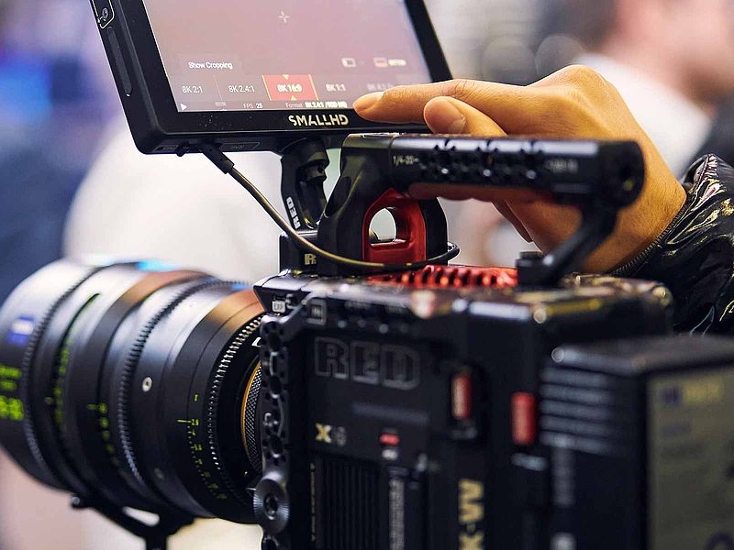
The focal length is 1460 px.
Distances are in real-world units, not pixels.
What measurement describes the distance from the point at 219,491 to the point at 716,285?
377mm

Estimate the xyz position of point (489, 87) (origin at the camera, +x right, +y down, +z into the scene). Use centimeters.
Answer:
(8, -13, 102)

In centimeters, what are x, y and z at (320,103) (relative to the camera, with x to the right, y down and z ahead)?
(-3, -13, 109)

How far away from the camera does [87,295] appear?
1177 millimetres

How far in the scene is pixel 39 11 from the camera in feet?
7.13

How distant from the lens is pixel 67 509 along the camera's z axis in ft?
7.65

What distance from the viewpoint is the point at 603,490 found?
701 millimetres

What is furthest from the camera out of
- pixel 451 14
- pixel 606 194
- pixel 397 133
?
pixel 451 14

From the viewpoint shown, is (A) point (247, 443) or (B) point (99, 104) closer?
(A) point (247, 443)

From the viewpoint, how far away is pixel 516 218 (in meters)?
1.09

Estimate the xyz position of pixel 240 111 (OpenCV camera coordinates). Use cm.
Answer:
(-9, -12, 105)

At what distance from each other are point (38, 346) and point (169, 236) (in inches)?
37.4

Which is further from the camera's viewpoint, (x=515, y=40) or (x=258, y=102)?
(x=515, y=40)

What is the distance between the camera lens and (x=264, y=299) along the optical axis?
3.00 feet

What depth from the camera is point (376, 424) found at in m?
0.81

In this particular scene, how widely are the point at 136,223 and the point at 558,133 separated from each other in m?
1.19

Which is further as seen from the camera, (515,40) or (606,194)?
(515,40)

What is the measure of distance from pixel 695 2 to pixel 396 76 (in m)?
1.18

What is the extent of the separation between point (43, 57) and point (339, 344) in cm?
150

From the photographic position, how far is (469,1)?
1.95 metres

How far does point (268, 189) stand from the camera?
2166mm

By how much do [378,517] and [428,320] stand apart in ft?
0.41

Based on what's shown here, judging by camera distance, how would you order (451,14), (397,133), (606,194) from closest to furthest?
(606,194)
(397,133)
(451,14)
